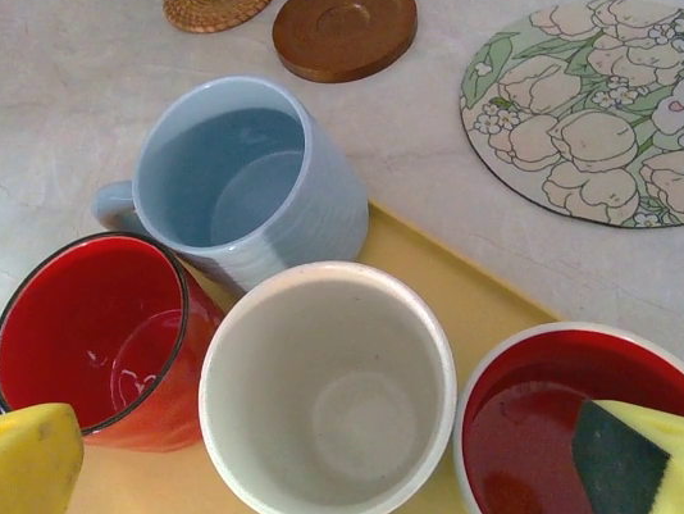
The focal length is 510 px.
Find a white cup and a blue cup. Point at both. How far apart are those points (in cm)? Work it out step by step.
White cup: at (325, 391), depth ≈ 25.0 cm
Blue cup: at (236, 174), depth ≈ 31.2 cm
Difference in the image plane ≈ 12.8 cm
Depth difference = 31.2 − 25.0 = 6.2 cm
Straight-line distance = √(difference in the image plane² + depth difference²) = √(12.8² + 6.2²) = 14.2 cm
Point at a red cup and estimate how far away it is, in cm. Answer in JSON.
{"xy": [89, 327], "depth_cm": 25.7}
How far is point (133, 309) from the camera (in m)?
0.272
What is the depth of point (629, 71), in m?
0.314
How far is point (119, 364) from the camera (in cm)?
27.8
